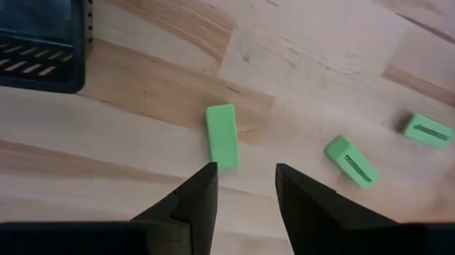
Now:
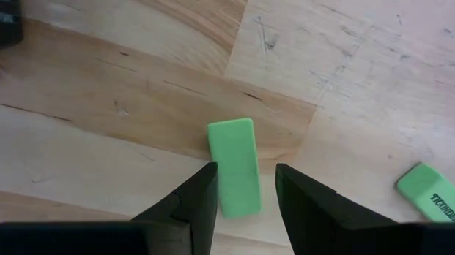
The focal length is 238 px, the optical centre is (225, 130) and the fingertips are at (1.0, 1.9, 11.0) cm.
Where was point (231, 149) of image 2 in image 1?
[220, 123]
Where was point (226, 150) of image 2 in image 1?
[216, 125]
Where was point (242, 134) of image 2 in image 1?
[227, 115]
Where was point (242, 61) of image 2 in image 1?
[228, 68]
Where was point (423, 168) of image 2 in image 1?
[341, 139]
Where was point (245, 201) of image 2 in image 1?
[227, 158]
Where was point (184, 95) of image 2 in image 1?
[190, 88]
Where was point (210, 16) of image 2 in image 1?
[208, 39]
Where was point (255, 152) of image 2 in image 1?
[235, 127]
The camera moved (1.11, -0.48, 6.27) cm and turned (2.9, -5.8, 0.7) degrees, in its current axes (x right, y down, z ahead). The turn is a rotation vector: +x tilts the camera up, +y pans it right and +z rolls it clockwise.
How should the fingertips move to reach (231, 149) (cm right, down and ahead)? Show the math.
In image 1: (220, 123)
Lens distortion: small
With the camera's turn undone = (220, 123) rotated by (-2.9, 5.8, -0.7) degrees = (244, 135)
Disparity in y = 135 - 149 = -14 px
Pixels from centre = 135 - 130 = 5 px
Depth = (focal length · move down - pixels from centre · move ahead) / disparity = (238 · (-0.48) - 5 · 6.27) / (-14) = (-114.24 - 31.35) / (-14) = -145.59 / (-14) = 10.4 cm
Right of the camera = (x - centre x) · depth / focal length = (231 - 225) · 10.4 / 238 = 0.3 cm
Down from the camera = (y - centre y) · depth / focal length = (149 - 130) · 10.4 / 238 = 0.8 cm
Offset = (right, down, depth) - fingertips = (0.3, 0.8, 10.4) - (1.0, 1.9, 11.0) = (-0.7, -1.1, -0.6) cm
Would the fingertips close on that exact spot? maybe
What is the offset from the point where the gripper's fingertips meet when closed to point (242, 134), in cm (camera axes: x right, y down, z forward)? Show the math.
In image 1: (227, 115)
Lens distortion: small, but there's too little parallax to triangulate reliably
Depth by eye ≈ 10.8 cm
Right of the camera = (x - centre x) · depth / focal length = (242 - 225) · 10.8 / 238 = 0.8 cm
Down from the camera = (y - centre y) · depth / focal length = (134 - 130) · 10.8 / 238 = 0.2 cm
Offset = (right, down, depth) - fingertips = (0.8, 0.2, 10.8) - (1.0, 1.9, 11.0) = (-0.2, -1.7, -0.2) cm
Would the fingertips close on that exact spot? maybe
